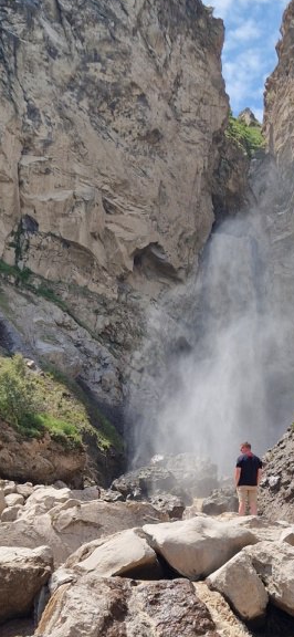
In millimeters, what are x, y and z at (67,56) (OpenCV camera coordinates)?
(-4332, -14548, 42786)

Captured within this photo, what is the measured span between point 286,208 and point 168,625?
39.5 metres

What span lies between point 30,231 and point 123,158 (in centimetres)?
781

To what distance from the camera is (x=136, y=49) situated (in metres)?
45.0

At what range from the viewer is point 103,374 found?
36.4 meters

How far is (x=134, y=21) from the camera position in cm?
4553

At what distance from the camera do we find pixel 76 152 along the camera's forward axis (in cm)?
4076

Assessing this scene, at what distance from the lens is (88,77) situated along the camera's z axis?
141 ft

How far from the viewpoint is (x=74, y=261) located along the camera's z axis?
128 feet

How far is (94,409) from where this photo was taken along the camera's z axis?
112ft

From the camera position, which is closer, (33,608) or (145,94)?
(33,608)

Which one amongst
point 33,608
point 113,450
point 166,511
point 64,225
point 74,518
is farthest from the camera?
point 64,225

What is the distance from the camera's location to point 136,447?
3536 centimetres

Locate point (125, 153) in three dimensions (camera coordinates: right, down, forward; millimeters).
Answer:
(-1155, -9375, 42796)

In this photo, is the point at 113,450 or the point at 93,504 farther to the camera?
the point at 113,450

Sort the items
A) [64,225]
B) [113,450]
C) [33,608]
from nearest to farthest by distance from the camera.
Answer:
[33,608], [113,450], [64,225]

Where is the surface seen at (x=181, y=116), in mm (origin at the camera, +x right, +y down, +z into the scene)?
(2263, -12420, 46254)

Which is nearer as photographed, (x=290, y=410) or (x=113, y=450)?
(x=113, y=450)

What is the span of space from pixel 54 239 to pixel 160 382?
9.39 meters

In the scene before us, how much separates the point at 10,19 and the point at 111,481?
88.3ft

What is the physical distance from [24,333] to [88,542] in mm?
23532

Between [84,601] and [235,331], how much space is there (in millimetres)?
35340

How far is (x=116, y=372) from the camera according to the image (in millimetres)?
37323
